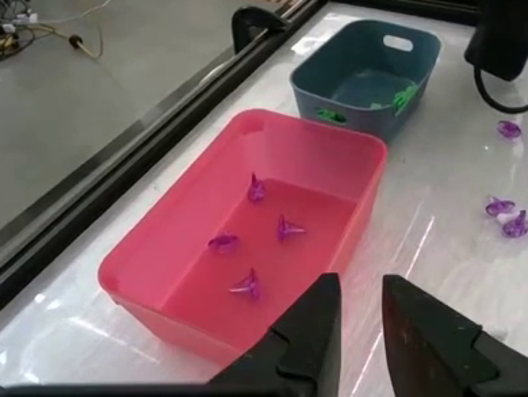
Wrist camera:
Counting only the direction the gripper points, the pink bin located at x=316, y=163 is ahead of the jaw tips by 26 cm.
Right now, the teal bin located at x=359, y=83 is 41 cm from the gripper tips.
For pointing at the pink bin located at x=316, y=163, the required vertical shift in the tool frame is down.
